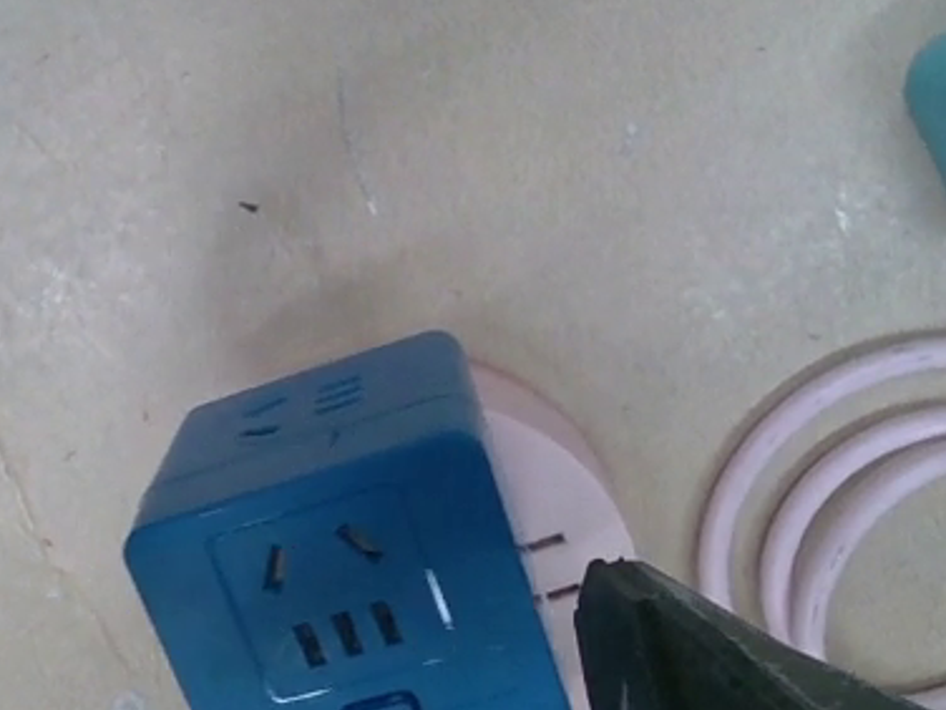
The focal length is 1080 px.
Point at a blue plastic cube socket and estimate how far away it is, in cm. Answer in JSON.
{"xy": [323, 550], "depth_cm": 16.6}
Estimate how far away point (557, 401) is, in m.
0.249
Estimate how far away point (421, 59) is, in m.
0.224
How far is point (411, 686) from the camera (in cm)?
17.2
